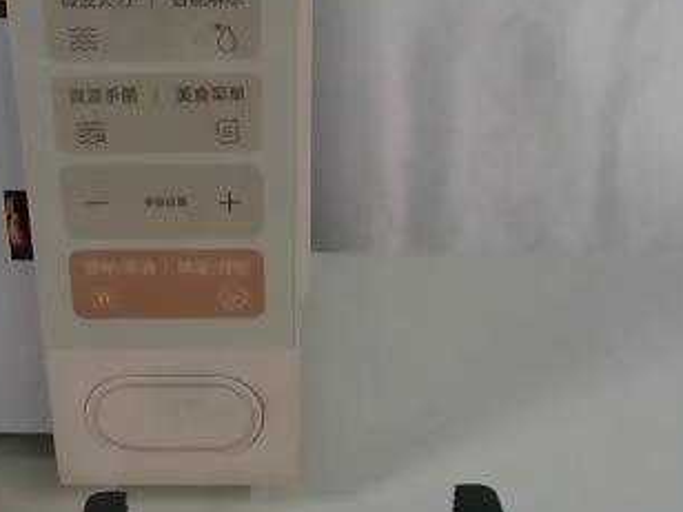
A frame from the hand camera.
> Tell me: the button at <178, 417> or point <637, 464>, which is nearer the camera?
button at <178, 417>
> Between point <34, 34> and point <557, 442>, which is at greater depth?
point <557, 442>
> How much distance separates the camera from point <34, 357> in cm? Roughly is fine.
28
> Depth estimate for point <358, 260>, please. Use cm. Roughly is fine.
50
> Quick one: depth of point <333, 227> in cm? Roughly is fine.
60
> From where this photo was taken, how far away is point <664, 191> in cm? Roughly is fine.
60
> What is the distance between point <664, 191> and the button at <178, 417>, measured point to point in cm? Roughly is fine.
43
